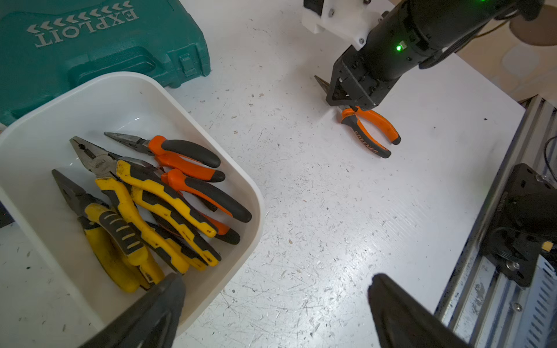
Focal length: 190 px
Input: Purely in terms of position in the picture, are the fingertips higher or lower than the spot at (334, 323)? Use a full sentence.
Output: The fingertips are higher in the picture.
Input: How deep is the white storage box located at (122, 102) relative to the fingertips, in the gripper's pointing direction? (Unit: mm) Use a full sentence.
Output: Measured along the approach axis, the fingertips are short of the white storage box located at (122, 102) by 186 millimetres.
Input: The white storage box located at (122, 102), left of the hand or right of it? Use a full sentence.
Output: The white storage box located at (122, 102) lies to the gripper's left.
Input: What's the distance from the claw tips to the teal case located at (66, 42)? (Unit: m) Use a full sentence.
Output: The gap from the gripper tips to the teal case located at (66, 42) is around 0.35 metres.
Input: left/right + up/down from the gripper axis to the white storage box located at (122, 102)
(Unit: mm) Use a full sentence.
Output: The in-plane displacement from the gripper axis to the white storage box located at (122, 102) amounts to 190 millimetres left and 53 millimetres up.
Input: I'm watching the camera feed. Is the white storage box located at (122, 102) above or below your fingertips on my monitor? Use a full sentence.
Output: In the shot, the white storage box located at (122, 102) is above the fingertips.
